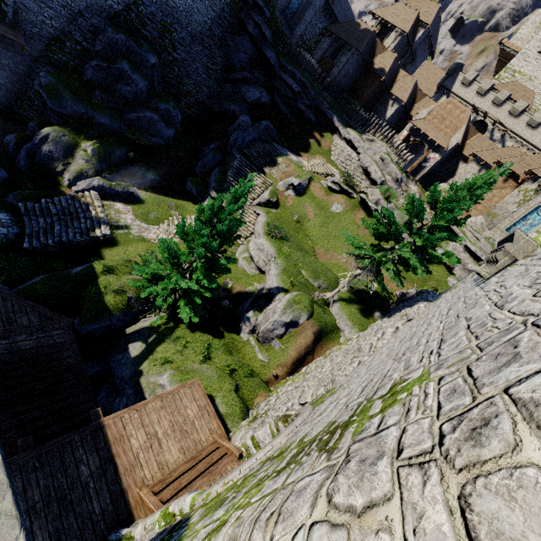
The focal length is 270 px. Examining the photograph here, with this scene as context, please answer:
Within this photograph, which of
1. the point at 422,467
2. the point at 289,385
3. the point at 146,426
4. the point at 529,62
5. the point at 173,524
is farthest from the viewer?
the point at 529,62

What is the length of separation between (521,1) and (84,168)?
118 m

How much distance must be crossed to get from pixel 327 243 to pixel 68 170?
2078 centimetres

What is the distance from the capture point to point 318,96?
31953 mm

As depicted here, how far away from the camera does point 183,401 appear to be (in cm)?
886

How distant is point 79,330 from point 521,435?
45.8 ft

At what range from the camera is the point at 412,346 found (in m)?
5.43

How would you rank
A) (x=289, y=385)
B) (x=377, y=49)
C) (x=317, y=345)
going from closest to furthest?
(x=289, y=385), (x=317, y=345), (x=377, y=49)

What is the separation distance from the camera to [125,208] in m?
18.9

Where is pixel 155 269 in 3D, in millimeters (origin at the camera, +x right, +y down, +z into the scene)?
(-5392, -60, 12734)

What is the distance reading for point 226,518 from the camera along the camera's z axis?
2959 mm

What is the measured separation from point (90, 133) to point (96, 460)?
2319cm

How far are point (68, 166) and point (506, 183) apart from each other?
4017cm

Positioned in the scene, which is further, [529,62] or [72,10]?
[529,62]

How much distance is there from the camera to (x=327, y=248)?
2297cm

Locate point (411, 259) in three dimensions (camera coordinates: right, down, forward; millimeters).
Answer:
(6723, -505, 12922)

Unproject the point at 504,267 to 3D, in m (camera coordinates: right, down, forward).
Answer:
(6.53, -0.08, 7.55)

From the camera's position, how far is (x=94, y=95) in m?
21.4

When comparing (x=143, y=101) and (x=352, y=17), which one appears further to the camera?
(x=352, y=17)

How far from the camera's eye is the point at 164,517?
16.9 feet

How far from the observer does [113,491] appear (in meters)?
6.37

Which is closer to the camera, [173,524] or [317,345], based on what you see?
[173,524]

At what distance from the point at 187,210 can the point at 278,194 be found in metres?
8.46
